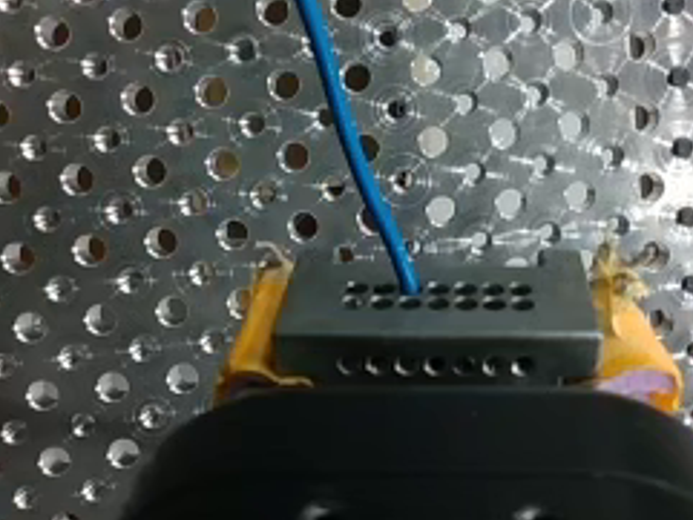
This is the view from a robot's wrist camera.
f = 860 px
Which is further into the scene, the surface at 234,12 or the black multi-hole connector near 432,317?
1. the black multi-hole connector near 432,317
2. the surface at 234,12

2. the surface at 234,12

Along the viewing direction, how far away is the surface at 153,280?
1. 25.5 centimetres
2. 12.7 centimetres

1. 25.5 centimetres

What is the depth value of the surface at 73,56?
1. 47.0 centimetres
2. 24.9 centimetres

2. 24.9 centimetres

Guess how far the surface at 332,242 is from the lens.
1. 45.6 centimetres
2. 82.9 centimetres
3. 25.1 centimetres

3. 25.1 centimetres

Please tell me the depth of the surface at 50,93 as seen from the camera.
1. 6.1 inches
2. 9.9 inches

2. 9.9 inches

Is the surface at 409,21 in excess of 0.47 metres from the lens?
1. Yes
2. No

2. No

